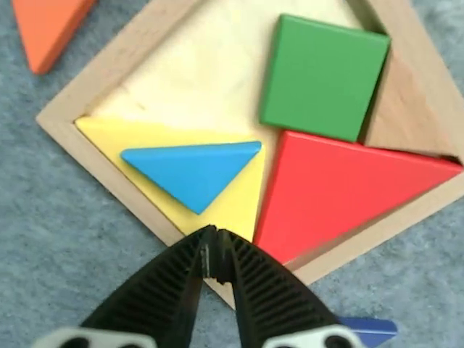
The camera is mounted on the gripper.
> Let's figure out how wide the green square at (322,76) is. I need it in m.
0.036 m
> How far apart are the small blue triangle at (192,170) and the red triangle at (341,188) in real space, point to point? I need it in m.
0.055 m
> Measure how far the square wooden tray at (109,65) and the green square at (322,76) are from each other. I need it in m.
0.070 m
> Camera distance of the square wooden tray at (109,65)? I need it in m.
0.108 m
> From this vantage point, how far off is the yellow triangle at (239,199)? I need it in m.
0.124 m
